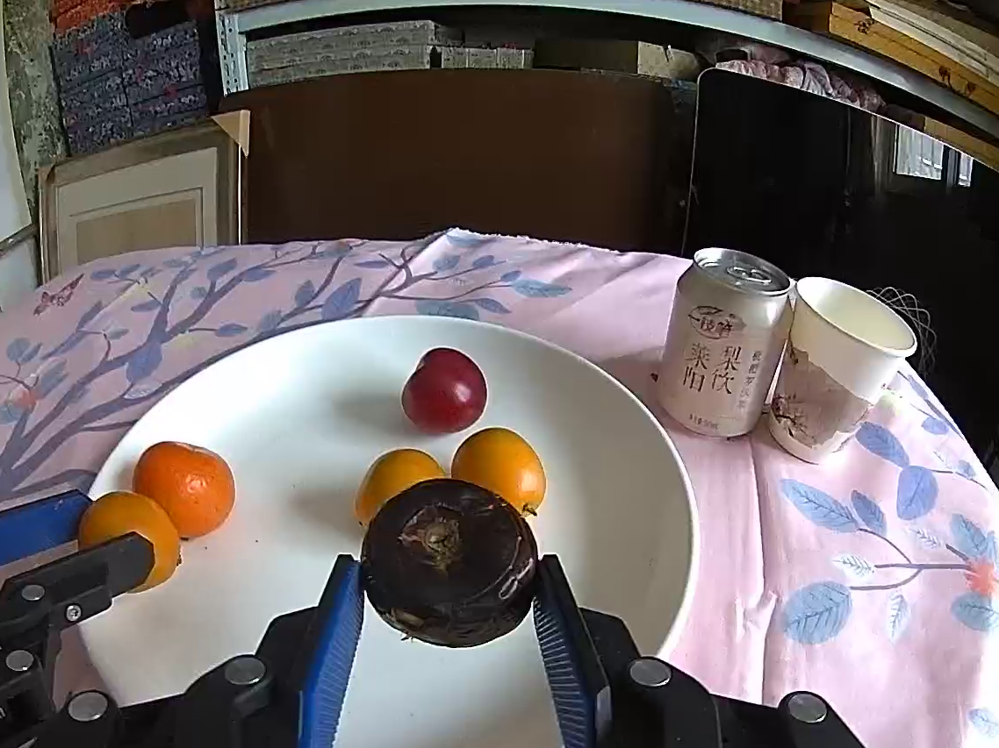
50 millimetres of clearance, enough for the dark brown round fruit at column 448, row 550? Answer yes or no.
Yes
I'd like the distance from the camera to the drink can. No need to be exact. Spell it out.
Two hundred twenty-seven millimetres
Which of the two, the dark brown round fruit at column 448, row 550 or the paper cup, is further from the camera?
The paper cup
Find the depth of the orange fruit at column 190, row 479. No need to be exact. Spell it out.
One hundred ninety-eight millimetres
